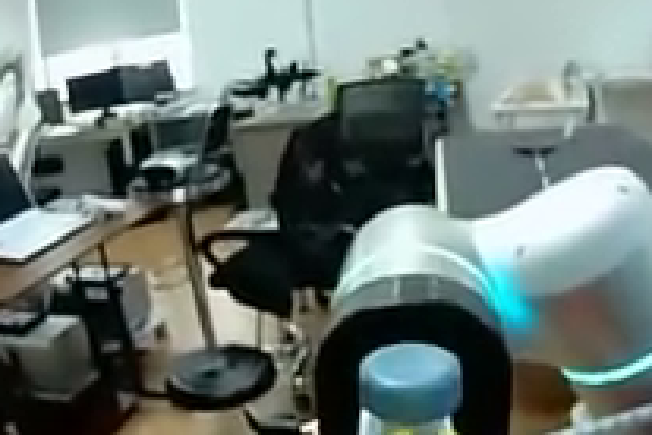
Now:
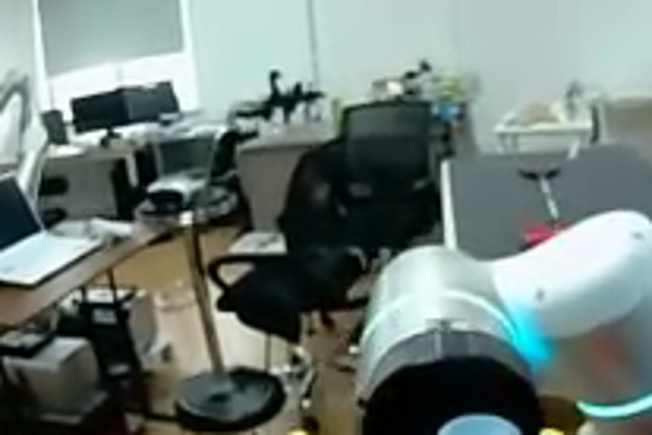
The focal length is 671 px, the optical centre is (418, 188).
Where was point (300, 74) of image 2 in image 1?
[296, 53]
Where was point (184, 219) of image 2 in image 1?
[177, 195]
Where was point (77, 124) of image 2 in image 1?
[72, 104]
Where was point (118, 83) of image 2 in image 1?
[113, 63]
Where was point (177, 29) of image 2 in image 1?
[173, 9]
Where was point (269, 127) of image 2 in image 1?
[264, 106]
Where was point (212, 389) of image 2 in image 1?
[204, 366]
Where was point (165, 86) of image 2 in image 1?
[161, 66]
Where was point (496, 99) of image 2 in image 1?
[492, 78]
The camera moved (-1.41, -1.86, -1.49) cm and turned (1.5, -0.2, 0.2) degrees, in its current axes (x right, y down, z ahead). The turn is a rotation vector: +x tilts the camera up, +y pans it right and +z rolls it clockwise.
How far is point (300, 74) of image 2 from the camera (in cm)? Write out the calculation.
Same point in image 1: (296, 53)
Lens distortion: small
Corrected for the turn = (296, 53) rotated by (-1.5, 0.2, -0.2) degrees = (299, 72)
Disparity in y = 72 - 74 = -2 px, too small to triangulate
Estimated depth ≈ 515.1 cm
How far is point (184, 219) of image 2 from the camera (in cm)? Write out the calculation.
Same point in image 1: (177, 195)
Lens distortion: too large to triangulate
Estimated depth ≈ 215.9 cm
